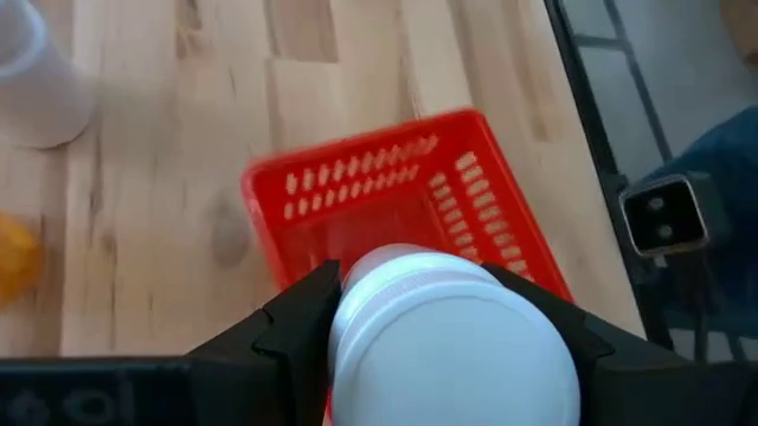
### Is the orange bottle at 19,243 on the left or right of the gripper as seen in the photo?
left

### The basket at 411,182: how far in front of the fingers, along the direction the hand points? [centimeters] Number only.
11

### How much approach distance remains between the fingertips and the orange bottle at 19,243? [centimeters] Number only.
4

